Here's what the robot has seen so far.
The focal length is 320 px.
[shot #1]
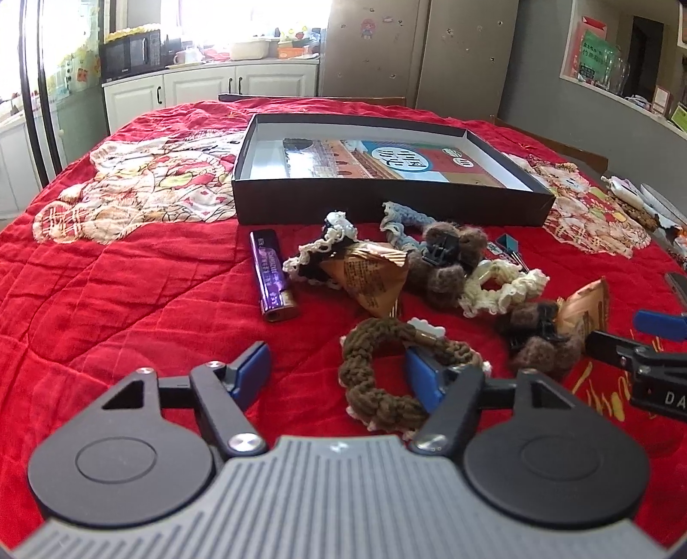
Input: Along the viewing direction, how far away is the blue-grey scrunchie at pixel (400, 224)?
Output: From the lens, the blue-grey scrunchie at pixel (400, 224) is about 23.7 cm away.
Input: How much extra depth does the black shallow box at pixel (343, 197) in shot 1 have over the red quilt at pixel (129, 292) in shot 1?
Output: Compared with the red quilt at pixel (129, 292) in shot 1, the black shallow box at pixel (343, 197) in shot 1 is farther from the lens by 6.3 cm.
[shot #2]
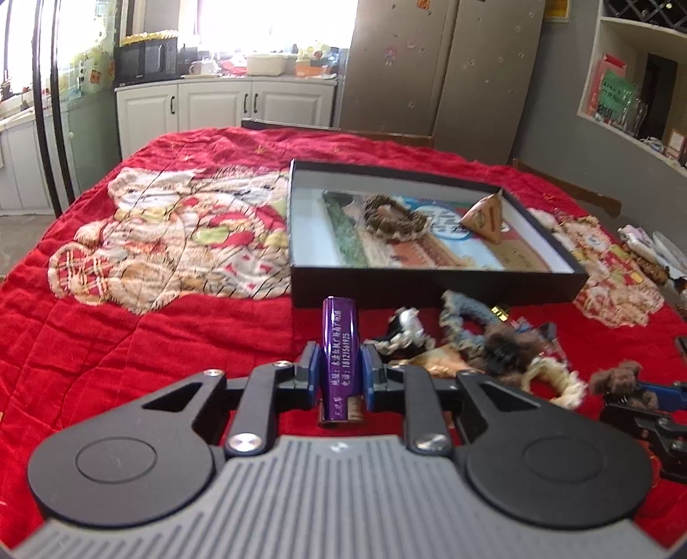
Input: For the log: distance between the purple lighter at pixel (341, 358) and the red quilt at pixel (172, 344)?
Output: The vector from the purple lighter at pixel (341, 358) to the red quilt at pixel (172, 344) has a length of 13.6 cm.
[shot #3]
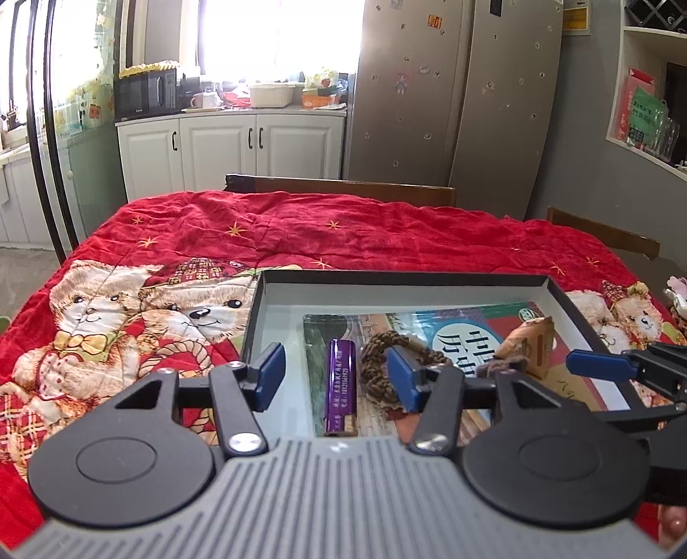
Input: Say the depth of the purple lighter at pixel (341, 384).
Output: The depth of the purple lighter at pixel (341, 384) is 21.3 cm.
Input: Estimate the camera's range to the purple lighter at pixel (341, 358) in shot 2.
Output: The purple lighter at pixel (341, 358) in shot 2 sits 13.4 cm from the camera.
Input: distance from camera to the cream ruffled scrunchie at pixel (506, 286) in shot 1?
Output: Judging by eye, the cream ruffled scrunchie at pixel (506, 286) in shot 1 is 17.5 cm from the camera.
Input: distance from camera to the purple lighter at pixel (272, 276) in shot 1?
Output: The depth at the purple lighter at pixel (272, 276) in shot 1 is 19.9 cm.
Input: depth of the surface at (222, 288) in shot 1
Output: The z-distance from the camera to the surface at (222, 288) in shot 1 is 19.8 cm.
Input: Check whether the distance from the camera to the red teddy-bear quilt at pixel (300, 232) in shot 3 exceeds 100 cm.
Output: No
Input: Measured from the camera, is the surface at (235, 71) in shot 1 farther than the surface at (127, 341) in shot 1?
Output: Yes
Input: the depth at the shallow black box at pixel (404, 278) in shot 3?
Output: The photo places the shallow black box at pixel (404, 278) in shot 3 at a depth of 30.0 cm.
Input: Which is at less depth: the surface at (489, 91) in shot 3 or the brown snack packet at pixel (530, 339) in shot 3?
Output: Depth-wise, of the surface at (489, 91) in shot 3 and the brown snack packet at pixel (530, 339) in shot 3, the nearer is the brown snack packet at pixel (530, 339) in shot 3.
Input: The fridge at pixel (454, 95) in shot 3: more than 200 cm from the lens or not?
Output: No
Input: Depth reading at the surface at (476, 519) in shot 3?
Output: The photo places the surface at (476, 519) in shot 3 at a depth of 3.7 cm.
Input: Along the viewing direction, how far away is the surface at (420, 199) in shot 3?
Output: Measured from the camera, the surface at (420, 199) in shot 3 is 61.0 cm away.
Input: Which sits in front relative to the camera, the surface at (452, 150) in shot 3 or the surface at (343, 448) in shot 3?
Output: Looking at the surface at (452, 150) in shot 3 and the surface at (343, 448) in shot 3, the camera sits closer to the surface at (343, 448) in shot 3.
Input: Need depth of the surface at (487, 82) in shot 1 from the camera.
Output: The surface at (487, 82) in shot 1 sits 127.2 cm from the camera.
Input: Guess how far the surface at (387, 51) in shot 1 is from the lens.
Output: From the lens, the surface at (387, 51) in shot 1 is about 117.6 cm away.
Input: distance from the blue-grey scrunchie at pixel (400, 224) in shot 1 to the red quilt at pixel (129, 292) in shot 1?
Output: From the blue-grey scrunchie at pixel (400, 224) in shot 1 to the red quilt at pixel (129, 292) in shot 1 it is 20.3 cm.
